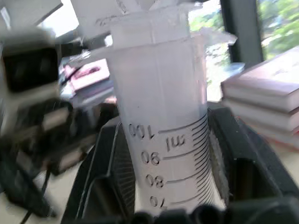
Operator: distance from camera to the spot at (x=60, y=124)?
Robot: Depth: 0.164 m.
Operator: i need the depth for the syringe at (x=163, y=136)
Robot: Depth: 0.076 m.
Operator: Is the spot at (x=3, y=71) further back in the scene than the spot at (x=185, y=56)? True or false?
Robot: True
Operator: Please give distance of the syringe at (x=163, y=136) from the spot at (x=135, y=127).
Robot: Roughly 0.010 m.
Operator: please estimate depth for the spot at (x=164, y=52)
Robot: Looks like 0.068 m.
